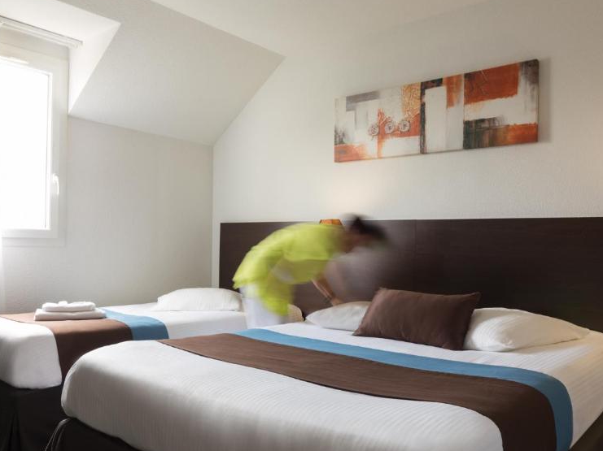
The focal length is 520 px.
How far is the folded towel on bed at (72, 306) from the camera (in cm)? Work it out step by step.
Opposite edges: (41, 306), (96, 306)
Real size: about 34.6 cm
Size in the image = 96 - 41 = 55 px
Distance = focal length * real size / size in the image = 520 * 34.6 / 55 = 327.1 cm
